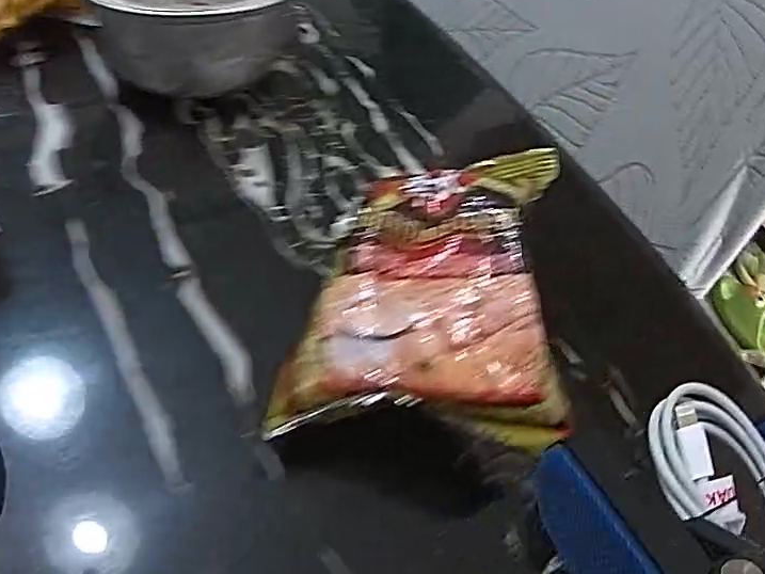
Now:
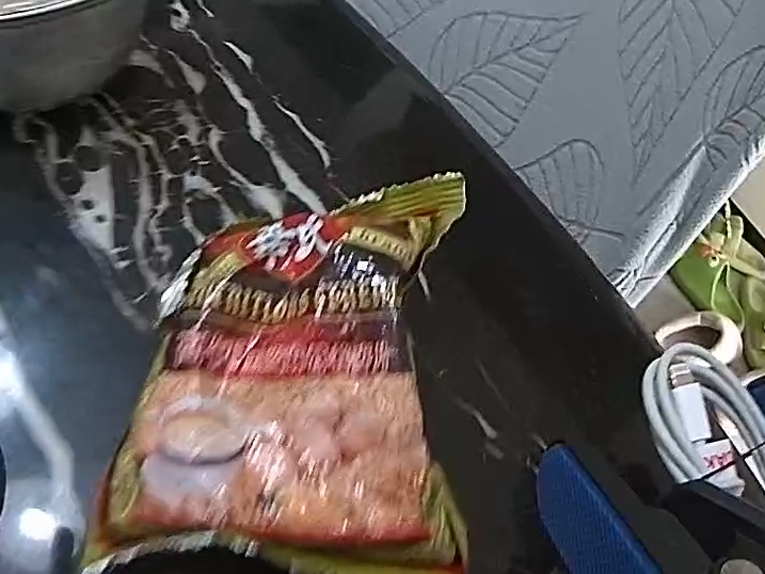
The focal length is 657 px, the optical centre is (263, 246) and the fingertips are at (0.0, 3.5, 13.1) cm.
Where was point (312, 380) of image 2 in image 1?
[455, 280]
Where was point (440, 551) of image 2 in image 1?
[550, 412]
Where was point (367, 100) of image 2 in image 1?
[467, 109]
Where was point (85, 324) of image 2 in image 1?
[252, 263]
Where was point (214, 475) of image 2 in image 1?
[384, 347]
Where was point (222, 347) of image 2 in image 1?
[387, 257]
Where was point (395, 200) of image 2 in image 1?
[506, 165]
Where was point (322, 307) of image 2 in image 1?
[460, 230]
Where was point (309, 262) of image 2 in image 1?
[450, 201]
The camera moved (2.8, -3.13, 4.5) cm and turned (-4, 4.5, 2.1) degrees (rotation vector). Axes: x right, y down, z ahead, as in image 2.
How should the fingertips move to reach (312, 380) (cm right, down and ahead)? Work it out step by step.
Match in image 1: (455, 280)
Lens distortion: small
Without the rotation = (455, 280) rotated by (4, -4.5, -2.1) degrees = (400, 228)
Shift in y = 228 - 380 = -152 px
Pixels from centre = 228 - 246 = -18 px
Depth = (focal length × move down - pixels from centre × move ahead) / shift = (657 × (-3.13) - (-18) × 4.5) / (-152) = (-2056.41 - (-81)) / (-152) = -1975.41 / (-152) = 13.0 cm
Right of the camera = (x - centre x) × depth / focal length = (312 - 263) × 13.0 / 657 = 1.0 cm
Down from the camera = (y - centre y) × depth / focal length = (380 - 246) × 13.0 / 657 = 2.7 cm
From the fingertips = (right, down, depth) - fingertips = (1.0, 2.7, 13.0) - (0.0, 3.5, 13.1) = (1.0, -0.8, -0.1) cm
Between the fingers? yes
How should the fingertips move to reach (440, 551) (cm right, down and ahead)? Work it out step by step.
Match in image 1: (550, 412)
Lens distortion: too large to triangulate
Depth by eye ≈ 11.6 cm
Right of the camera ≈ 3.5 cm
Down from the camera ≈ 6.0 cm
From the fingertips = (right, down, depth) - fingertips = (3.5, 6.0, 11.6) - (0.0, 3.5, 13.1) = (3.5, 2.5, -1.5) cm
Between the fingers? no
